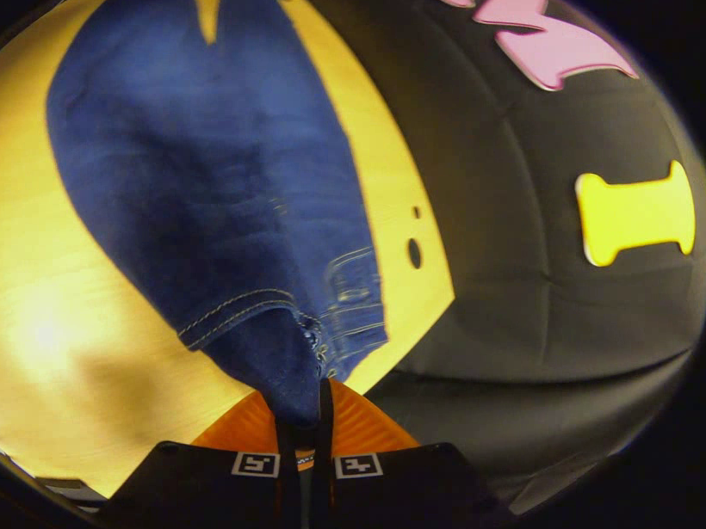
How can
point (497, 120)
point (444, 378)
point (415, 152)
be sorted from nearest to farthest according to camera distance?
1. point (497, 120)
2. point (415, 152)
3. point (444, 378)

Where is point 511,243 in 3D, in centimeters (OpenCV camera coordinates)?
(27.9, -3.8, 42.1)

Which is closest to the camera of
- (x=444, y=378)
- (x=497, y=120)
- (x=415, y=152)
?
(x=497, y=120)

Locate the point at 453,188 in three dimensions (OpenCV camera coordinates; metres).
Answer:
(0.185, -0.150, 0.456)

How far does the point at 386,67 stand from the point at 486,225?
38.7cm

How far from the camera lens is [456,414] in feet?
1.716

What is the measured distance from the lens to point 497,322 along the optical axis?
1.629 ft

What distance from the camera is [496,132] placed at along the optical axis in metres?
0.350

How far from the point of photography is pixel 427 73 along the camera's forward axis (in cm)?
36.5

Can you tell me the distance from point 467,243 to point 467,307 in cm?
15.4

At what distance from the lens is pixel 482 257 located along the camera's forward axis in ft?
1.552

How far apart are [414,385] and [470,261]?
1.362ft

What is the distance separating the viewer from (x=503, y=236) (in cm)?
42.8

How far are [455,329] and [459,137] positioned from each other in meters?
0.443

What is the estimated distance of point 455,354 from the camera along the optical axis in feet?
1.972

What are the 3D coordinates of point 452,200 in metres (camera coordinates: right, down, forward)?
(0.185, -0.128, 0.468)

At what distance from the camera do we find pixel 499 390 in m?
0.520

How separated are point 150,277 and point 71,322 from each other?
2.49 inches

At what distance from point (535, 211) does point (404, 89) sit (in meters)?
0.332

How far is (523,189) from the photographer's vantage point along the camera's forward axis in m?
0.367

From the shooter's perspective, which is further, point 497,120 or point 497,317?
point 497,317
